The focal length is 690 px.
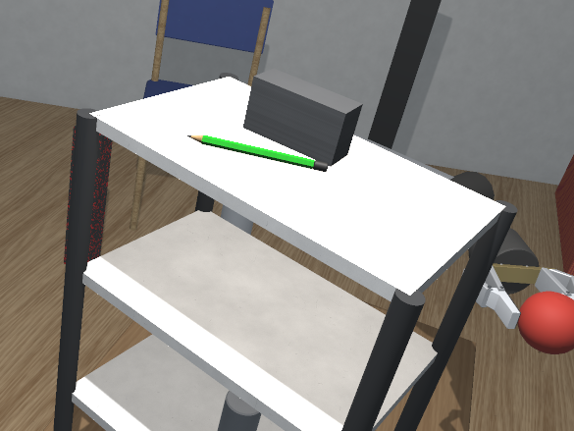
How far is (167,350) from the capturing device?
2.890ft

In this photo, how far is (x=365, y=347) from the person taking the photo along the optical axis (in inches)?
27.64

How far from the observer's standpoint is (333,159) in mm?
629

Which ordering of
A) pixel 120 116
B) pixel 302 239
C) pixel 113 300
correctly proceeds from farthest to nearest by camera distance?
pixel 113 300
pixel 120 116
pixel 302 239

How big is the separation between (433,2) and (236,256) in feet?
5.761

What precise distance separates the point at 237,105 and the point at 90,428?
1.793ft

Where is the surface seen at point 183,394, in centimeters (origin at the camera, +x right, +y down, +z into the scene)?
(-12.3, 21.3, 82.4)

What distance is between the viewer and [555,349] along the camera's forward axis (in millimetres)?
768

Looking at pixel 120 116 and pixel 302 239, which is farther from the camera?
pixel 120 116

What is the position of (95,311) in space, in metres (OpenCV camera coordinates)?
(-0.611, 0.307, 2.190)

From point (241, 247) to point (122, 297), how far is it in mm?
171

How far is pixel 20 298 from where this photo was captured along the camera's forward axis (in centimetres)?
215.8

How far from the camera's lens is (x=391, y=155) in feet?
2.245

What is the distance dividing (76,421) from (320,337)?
47.1cm

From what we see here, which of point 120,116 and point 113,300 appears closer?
point 120,116

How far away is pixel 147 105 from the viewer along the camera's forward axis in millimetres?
658

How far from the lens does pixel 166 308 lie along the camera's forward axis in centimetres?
68.1

